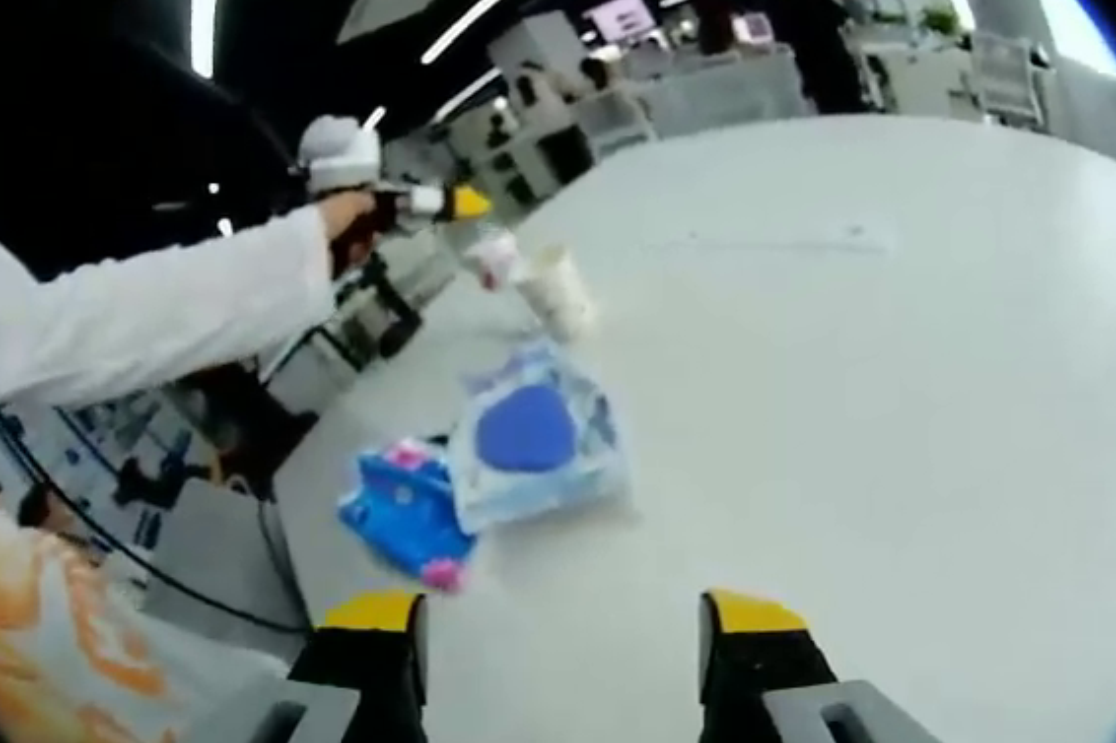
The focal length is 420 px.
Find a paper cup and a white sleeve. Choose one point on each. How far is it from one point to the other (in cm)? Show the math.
Paper cup: at (551, 282), depth ≈ 37.9 cm
White sleeve: at (275, 290), depth ≈ 26.4 cm
Difference across the image ≈ 21.6 cm
Depth difference = 37.9 - 26.4 = 11.5 cm
Total distance = sqrt(difference across the image^2 + depth difference^2) = sqrt(21.6^2 + 11.5^2) = 24.5 cm
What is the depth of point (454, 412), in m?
0.440
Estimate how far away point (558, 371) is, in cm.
37.6
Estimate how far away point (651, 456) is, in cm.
27.3
